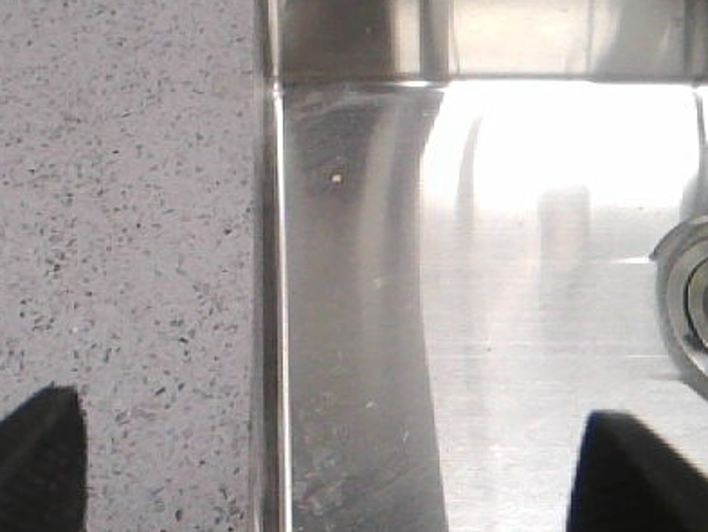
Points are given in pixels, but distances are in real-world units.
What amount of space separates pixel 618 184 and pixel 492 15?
131 millimetres

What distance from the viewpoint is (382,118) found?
555mm

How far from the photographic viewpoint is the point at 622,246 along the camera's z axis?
535 millimetres

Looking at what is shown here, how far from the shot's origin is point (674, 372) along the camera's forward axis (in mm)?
504

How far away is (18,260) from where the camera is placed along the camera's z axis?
0.270 m

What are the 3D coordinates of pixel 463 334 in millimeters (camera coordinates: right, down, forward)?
(58, 36, 479)

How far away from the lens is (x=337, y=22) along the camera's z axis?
20.47 inches

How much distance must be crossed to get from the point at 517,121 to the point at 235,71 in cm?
30.1

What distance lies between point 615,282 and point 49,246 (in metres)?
0.348

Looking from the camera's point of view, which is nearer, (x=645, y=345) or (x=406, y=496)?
(x=406, y=496)

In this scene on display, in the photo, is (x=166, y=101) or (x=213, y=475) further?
(x=166, y=101)

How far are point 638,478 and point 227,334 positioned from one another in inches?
7.07

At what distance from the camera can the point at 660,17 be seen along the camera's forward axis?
1.784 feet

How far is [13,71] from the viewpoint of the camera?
0.991 ft

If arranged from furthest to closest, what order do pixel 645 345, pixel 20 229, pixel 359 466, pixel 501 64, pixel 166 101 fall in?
pixel 501 64 → pixel 645 345 → pixel 359 466 → pixel 166 101 → pixel 20 229

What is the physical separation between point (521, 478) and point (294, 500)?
0.120 meters

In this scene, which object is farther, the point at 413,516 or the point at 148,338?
the point at 413,516

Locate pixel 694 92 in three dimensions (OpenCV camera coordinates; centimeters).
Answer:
(22.2, -11.4, 59.4)

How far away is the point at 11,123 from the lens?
0.292m

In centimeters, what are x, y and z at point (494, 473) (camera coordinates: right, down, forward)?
(7.0, 10.4, 46.7)

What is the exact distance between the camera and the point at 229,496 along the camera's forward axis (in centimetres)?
24.7

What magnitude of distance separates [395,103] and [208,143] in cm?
28.1

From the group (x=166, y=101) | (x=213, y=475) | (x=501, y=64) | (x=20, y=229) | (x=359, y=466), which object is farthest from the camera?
(x=501, y=64)
